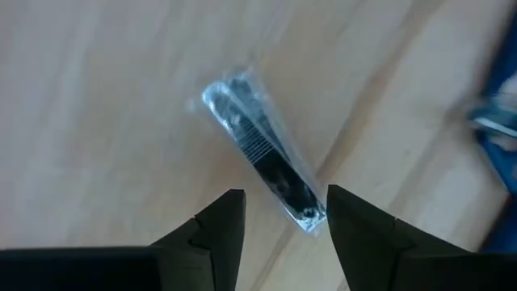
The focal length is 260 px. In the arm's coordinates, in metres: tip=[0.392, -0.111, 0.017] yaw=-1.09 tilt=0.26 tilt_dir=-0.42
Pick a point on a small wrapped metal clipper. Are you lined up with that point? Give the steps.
Small wrapped metal clipper: pixel (262, 153)
Where the gripper would land: (280, 188)
Offset right in the image ≈ -0.007 m
Offset up in the image ≈ 0.015 m
Image right, in the arm's axes = (cos(yaw), sin(yaw)) = (cos(-1.09), sin(-1.09)) = (0.462, -0.887)
Image up, in the arm's axes = (-sin(yaw), cos(yaw)) = (0.887, 0.462)
Move = offset right * image right + offset up * image up = -0.007 * (0.462, -0.887) + 0.015 * (0.887, 0.462) = (0.010, 0.013) m
Goal = tip + move = (0.392, -0.111) + (0.010, 0.013) = (0.402, -0.098) m
Distance to move = sqrt(0.010^2 + 0.013^2) = 0.016 m
Lined up (within 0.02 m)? 0.016 < 0.02, so yes
